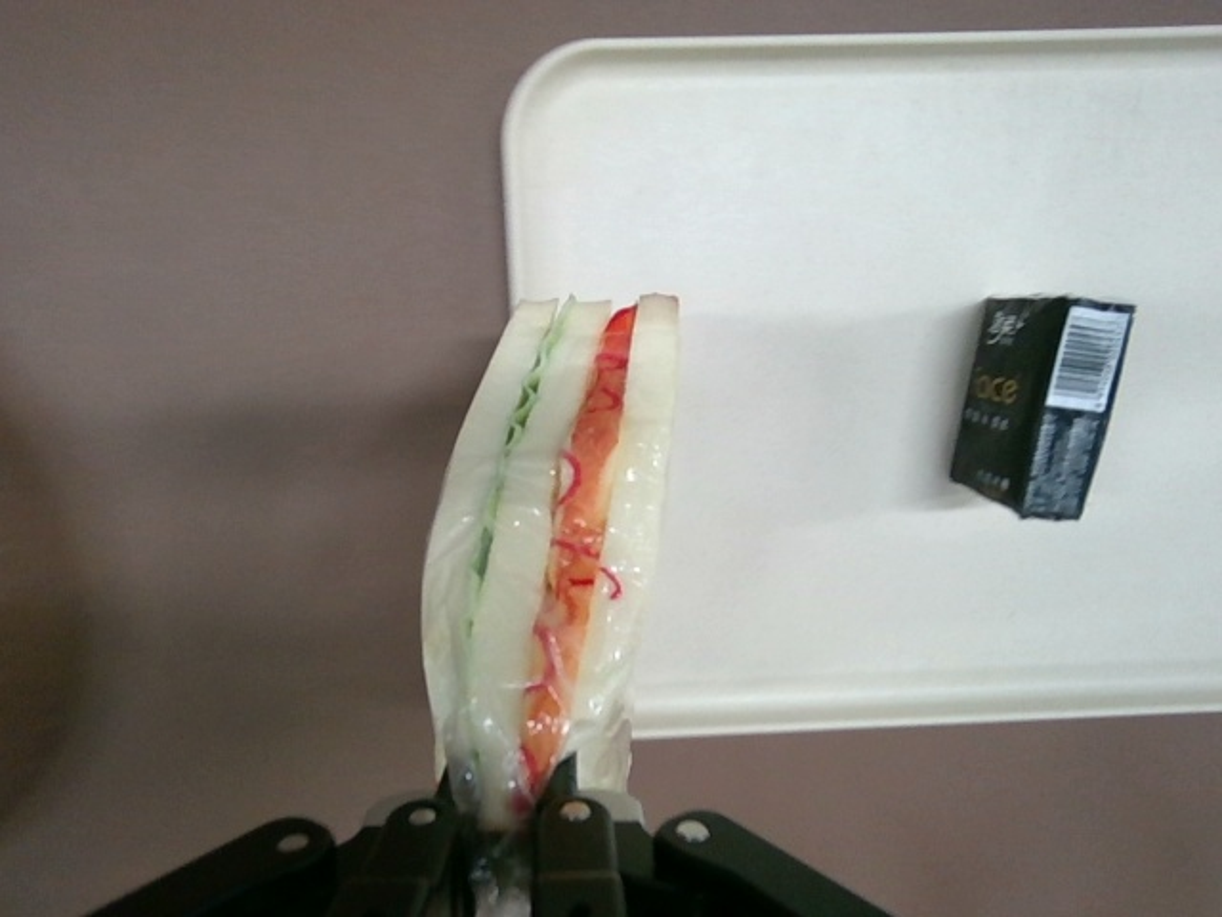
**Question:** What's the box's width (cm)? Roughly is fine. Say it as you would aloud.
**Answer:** Five centimetres.

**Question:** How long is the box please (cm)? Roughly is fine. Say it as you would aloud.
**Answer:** Seven centimetres.

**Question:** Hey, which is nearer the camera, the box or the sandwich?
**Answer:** The sandwich.

